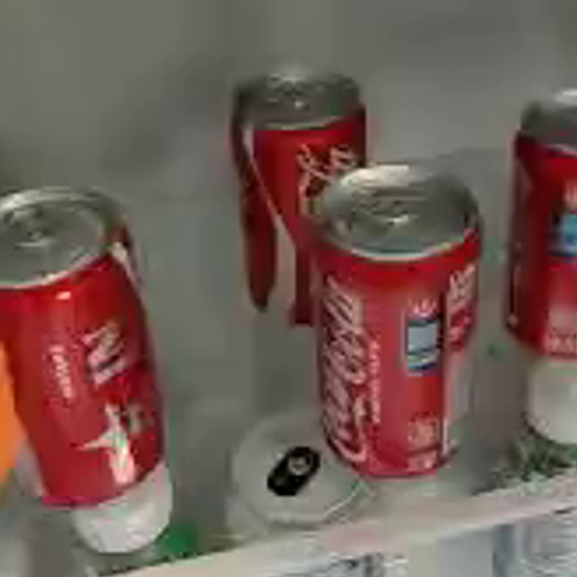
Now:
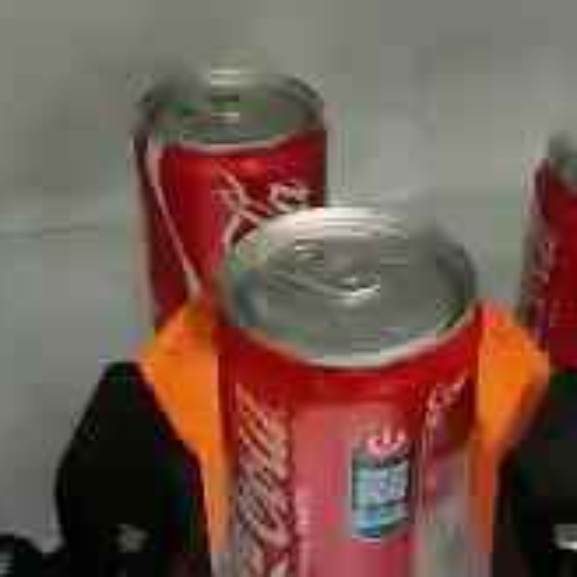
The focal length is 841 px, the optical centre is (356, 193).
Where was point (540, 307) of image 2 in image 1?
[521, 222]
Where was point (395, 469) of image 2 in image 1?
[431, 326]
